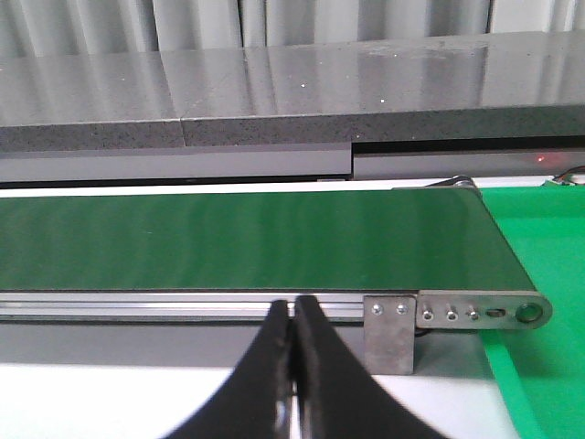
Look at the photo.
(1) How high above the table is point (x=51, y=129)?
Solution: It's 5.6 centimeters up.
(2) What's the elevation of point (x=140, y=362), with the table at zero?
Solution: It's 0.0 centimeters up.
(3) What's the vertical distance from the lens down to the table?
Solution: The camera is at 28.3 centimeters.
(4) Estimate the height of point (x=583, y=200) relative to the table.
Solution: Its height is 0.0 centimeters.
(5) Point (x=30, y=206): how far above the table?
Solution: Its height is 5.9 centimeters.
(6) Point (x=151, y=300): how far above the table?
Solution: It's 6.3 centimeters up.
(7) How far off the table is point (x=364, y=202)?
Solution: It's 5.7 centimeters up.
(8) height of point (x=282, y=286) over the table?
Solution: Its height is 6.9 centimeters.
